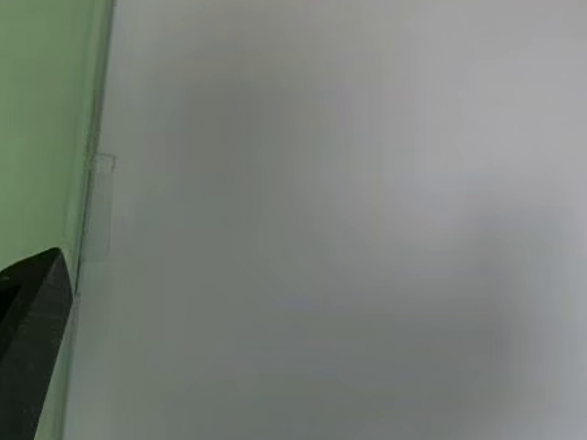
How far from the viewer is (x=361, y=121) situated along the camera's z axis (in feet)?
0.772

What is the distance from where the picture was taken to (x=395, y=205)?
22.8 cm

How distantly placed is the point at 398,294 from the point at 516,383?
0.038 m

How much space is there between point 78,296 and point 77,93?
5.8cm

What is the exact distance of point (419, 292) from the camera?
221 mm

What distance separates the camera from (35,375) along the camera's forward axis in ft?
0.344

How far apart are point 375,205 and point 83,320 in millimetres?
86

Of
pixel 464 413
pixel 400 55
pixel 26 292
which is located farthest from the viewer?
pixel 400 55

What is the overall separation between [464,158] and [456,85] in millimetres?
21

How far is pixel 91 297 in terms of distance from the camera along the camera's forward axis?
233 mm

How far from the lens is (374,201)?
0.752 ft

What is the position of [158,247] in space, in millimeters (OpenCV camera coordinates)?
(-37, 8, 234)

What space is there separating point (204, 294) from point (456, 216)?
0.232 feet

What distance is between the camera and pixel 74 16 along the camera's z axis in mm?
253

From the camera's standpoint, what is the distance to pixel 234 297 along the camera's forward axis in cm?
22.8

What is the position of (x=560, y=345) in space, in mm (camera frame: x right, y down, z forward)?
(69, 32, 213)

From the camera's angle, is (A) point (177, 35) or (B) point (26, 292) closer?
(B) point (26, 292)

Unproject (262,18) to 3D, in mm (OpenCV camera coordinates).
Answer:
(-9, -56, 247)

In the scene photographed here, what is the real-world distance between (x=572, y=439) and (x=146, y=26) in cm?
16.4

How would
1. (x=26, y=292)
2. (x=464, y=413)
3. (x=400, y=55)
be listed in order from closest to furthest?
1. (x=26, y=292)
2. (x=464, y=413)
3. (x=400, y=55)

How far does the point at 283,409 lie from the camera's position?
0.717ft

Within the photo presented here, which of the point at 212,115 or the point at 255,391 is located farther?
the point at 212,115
